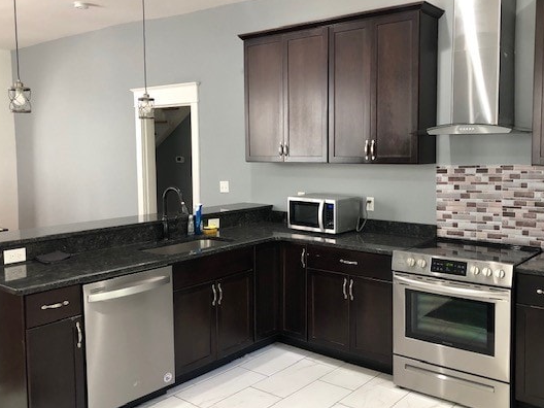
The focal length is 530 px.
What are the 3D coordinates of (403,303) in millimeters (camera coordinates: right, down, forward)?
(824, 623, 3305)

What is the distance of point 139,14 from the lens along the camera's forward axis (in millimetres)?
5329

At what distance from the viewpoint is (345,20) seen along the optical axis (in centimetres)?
380

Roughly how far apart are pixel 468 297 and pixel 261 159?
2.12 metres

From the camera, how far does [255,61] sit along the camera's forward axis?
4.42 m

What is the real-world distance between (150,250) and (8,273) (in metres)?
0.99

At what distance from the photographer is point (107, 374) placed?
294 cm

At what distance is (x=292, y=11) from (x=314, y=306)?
248 cm

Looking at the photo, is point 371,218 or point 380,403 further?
point 371,218

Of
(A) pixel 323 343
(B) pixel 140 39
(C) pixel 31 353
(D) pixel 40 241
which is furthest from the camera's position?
(B) pixel 140 39

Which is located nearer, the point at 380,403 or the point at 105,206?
the point at 380,403

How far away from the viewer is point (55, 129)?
6.70m

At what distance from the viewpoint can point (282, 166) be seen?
4.72 m

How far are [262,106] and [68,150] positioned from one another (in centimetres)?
320

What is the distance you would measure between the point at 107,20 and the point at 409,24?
3415mm

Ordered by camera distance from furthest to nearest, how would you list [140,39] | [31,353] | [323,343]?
[140,39] → [323,343] → [31,353]

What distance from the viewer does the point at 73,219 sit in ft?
21.5

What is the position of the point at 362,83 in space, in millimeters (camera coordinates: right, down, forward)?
(651, -867, 3790)

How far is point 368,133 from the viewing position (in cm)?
380

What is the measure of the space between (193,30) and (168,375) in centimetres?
337

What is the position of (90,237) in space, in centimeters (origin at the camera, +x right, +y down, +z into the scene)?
(-117, 21, 345)

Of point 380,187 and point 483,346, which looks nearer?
point 483,346

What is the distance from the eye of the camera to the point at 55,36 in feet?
21.0
